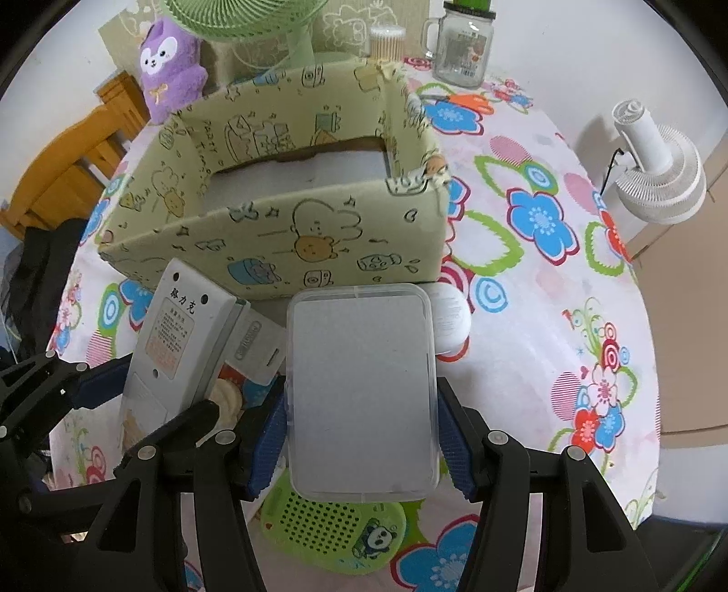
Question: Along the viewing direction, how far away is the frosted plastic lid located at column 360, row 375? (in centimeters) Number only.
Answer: 10.0

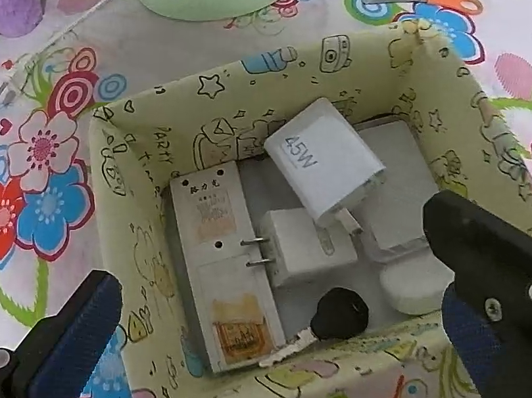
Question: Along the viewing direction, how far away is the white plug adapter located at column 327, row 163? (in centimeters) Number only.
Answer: 21.0

